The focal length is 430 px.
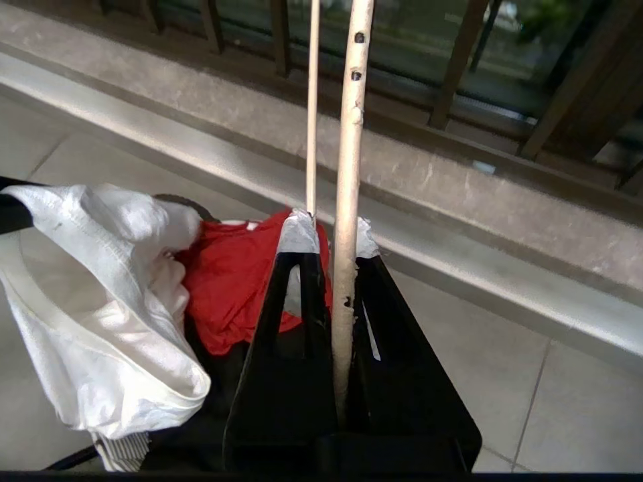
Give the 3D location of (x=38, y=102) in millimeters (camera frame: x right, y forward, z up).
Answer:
(-709, 1036, 348)

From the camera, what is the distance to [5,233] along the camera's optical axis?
9.62 inches

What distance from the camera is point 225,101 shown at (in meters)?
0.737

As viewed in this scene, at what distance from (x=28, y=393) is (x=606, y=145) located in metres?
1.037

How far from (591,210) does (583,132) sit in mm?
112

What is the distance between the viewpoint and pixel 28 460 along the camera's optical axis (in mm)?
734

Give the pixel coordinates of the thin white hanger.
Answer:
[349, 168]

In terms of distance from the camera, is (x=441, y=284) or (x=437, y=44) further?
(x=441, y=284)

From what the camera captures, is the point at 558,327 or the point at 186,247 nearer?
the point at 186,247

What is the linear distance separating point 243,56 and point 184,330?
469 mm

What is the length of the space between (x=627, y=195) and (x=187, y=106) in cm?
66.3

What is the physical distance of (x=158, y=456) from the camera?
0.462m

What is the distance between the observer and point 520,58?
0.562 m

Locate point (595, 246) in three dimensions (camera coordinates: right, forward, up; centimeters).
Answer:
(36.2, 60.7, -0.7)

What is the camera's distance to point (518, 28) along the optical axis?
0.530 m

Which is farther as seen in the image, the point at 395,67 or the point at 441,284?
the point at 441,284

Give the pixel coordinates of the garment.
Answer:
(84, 302)

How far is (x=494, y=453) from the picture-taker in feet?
2.443

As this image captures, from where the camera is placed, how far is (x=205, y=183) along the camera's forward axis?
0.963 metres
